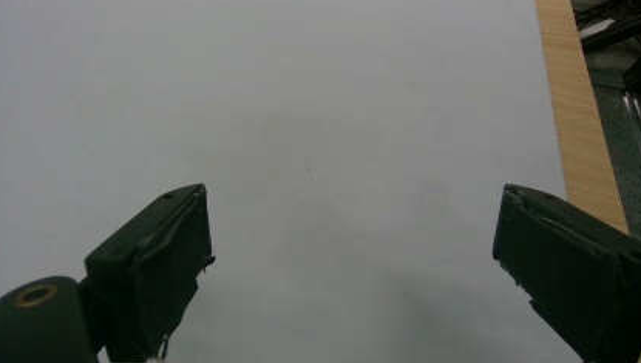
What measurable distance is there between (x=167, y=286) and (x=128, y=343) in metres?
0.012

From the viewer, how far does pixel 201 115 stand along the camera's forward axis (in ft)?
0.578

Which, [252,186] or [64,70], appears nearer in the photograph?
[252,186]

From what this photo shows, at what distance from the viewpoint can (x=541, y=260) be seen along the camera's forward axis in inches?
2.94

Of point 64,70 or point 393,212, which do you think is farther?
point 64,70

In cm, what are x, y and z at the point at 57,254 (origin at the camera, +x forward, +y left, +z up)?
(13.8, 10.8, -3.0)

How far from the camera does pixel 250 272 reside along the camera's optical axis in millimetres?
137

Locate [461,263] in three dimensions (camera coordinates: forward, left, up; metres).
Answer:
(0.140, -0.059, -0.034)

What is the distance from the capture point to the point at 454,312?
5.15 inches

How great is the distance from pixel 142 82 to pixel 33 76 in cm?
6.4

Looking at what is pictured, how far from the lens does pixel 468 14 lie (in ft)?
0.711

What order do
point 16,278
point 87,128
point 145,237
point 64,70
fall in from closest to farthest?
1. point 145,237
2. point 16,278
3. point 87,128
4. point 64,70

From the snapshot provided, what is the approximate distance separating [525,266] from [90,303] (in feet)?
0.306

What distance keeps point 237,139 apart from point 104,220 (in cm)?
6.8

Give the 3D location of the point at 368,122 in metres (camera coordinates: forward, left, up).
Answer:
(0.174, -0.025, 0.031)

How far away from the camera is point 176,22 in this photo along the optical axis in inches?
8.42

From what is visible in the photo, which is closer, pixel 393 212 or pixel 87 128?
pixel 393 212

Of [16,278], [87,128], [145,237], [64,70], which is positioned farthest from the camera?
[64,70]

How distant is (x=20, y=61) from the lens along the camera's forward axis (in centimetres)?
19.6

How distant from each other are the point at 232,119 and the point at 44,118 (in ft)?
0.323

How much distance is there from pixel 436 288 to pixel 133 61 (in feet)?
0.666

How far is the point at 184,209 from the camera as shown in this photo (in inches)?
3.20

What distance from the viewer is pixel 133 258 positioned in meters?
0.062
